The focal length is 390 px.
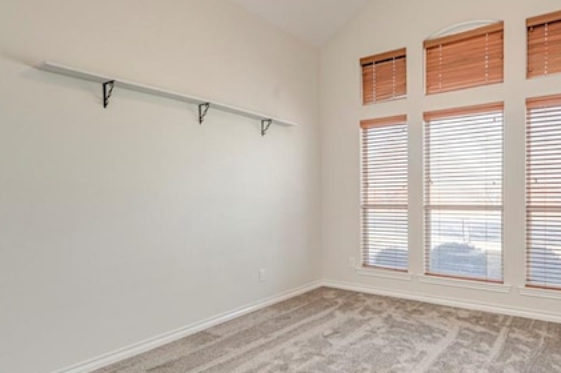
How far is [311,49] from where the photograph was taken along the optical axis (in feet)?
16.2

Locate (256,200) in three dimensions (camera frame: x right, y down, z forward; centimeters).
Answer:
(-24, 15, 414)

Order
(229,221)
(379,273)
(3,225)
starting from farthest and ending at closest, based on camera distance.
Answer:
(379,273) → (229,221) → (3,225)

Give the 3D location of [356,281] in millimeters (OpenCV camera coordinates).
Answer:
(959, 1195, 4748)

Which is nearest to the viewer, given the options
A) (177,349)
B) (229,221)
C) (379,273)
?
(177,349)

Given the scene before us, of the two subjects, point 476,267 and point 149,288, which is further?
point 476,267

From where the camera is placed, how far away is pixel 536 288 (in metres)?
3.48

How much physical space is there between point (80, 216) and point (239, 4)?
2.53 metres

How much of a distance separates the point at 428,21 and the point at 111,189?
3596 millimetres

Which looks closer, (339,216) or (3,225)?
(3,225)

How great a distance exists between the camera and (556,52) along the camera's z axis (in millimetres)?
3413

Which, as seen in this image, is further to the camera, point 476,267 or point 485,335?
point 476,267

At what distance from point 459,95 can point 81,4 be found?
3457 millimetres

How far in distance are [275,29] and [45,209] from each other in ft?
9.80

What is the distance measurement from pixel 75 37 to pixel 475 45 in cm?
361

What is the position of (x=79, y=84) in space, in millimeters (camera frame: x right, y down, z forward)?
(-1368, -695, 2803)

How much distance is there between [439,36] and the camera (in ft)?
13.5

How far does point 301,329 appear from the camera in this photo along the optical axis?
3.42 meters

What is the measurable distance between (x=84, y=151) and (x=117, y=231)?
62 centimetres

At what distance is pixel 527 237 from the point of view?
11.7 ft

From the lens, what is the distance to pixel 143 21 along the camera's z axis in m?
3.19

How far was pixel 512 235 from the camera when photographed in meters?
3.63

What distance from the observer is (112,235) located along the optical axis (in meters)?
2.96
